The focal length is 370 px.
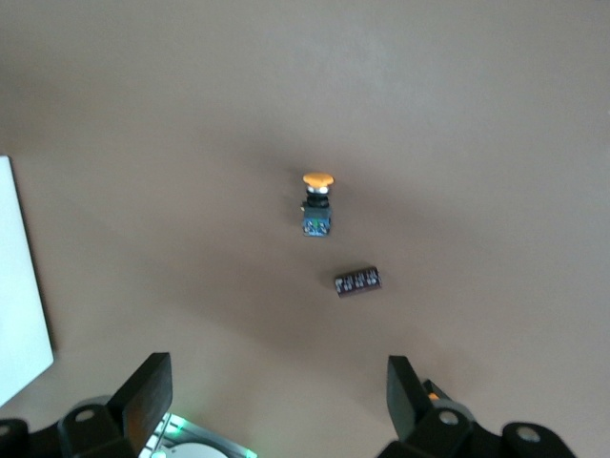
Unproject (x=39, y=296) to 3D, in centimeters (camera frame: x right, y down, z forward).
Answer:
(-44.1, 10.8, 60.1)

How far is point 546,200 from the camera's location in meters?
0.474

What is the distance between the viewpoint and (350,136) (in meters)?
0.476

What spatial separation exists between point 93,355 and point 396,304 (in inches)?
20.33

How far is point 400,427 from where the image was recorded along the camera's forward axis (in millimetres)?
131

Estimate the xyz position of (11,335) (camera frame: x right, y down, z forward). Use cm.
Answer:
(-43.9, 15.6, 54.3)

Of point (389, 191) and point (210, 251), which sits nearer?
point (389, 191)

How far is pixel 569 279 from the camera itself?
502 mm

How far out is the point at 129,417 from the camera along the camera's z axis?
0.376 ft

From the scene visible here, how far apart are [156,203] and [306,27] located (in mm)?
313

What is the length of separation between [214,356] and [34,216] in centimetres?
35.4

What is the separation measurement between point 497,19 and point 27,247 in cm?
72.2

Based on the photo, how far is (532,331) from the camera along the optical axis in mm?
532

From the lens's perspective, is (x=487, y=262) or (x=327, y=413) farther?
(x=327, y=413)

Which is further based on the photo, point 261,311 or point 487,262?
point 261,311

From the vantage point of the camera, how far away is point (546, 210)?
47.7 cm

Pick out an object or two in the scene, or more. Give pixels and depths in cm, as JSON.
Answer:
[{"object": "orange-yellow capped button", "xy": [317, 201], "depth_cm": 48.2}]

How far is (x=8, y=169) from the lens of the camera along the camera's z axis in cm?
53.0
